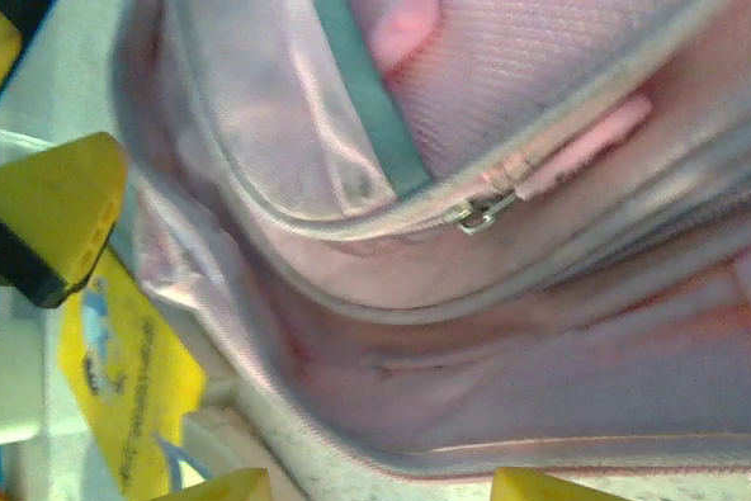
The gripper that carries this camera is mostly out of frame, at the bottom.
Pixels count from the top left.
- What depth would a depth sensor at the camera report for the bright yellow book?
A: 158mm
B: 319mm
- B
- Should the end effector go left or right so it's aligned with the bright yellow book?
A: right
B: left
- B
